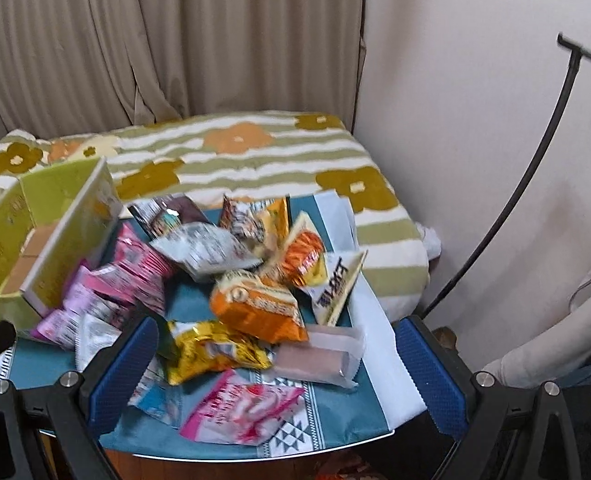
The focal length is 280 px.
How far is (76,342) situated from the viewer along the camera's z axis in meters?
0.209

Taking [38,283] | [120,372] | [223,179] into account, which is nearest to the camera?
[120,372]

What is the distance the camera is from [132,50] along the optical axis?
977mm

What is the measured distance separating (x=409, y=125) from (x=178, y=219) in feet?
3.232

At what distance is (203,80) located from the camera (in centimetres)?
125.2

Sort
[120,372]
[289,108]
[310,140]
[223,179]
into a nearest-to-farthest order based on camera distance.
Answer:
1. [120,372]
2. [223,179]
3. [310,140]
4. [289,108]

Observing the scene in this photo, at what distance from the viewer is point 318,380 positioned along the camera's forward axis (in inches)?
10.93

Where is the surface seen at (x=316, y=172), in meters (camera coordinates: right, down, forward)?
(0.073, -0.228, 0.935)

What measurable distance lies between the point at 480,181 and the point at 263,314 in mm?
737

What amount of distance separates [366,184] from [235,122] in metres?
0.691

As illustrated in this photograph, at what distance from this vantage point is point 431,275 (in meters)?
0.933

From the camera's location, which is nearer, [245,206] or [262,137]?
[245,206]

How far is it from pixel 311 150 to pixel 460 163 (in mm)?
549

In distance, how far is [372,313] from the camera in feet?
1.030

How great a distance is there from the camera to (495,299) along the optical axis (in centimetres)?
61.7

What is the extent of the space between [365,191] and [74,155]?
1258mm

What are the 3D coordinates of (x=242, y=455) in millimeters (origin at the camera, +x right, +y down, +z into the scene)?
(-50, 224, 227)

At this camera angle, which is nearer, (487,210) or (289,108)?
(487,210)

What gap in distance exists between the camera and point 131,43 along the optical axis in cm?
94.7

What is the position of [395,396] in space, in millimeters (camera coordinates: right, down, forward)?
(107, 162, 249)

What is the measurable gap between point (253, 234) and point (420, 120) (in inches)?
34.94

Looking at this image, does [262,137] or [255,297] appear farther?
[262,137]

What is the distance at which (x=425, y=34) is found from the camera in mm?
757
